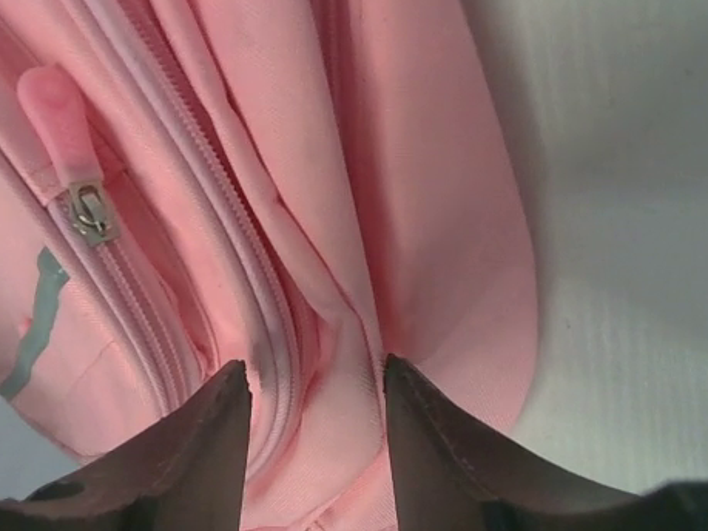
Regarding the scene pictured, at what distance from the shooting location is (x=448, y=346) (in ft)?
0.52

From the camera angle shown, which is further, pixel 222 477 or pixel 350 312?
pixel 350 312

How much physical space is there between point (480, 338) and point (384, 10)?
0.09 meters

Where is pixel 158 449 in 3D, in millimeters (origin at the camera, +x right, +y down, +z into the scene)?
(-29, 27, 85)

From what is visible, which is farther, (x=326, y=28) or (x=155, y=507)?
(x=326, y=28)

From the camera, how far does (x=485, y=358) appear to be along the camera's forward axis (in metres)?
0.17

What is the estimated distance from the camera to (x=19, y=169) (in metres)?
0.12

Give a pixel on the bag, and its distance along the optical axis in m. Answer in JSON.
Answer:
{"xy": [429, 198], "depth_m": 0.141}

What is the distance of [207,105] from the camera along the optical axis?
4.77 inches

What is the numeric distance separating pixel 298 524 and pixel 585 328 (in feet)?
0.35

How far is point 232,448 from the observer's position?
0.11 meters

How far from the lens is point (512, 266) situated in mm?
155

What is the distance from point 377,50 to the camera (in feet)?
0.42

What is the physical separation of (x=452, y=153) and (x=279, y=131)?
4.1 centimetres

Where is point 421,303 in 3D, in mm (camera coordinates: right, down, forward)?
(17, 10, 151)

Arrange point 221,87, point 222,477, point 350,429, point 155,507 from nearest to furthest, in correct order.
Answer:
point 155,507 < point 222,477 < point 221,87 < point 350,429

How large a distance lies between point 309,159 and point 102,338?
6.6 centimetres

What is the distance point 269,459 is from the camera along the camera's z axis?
158mm
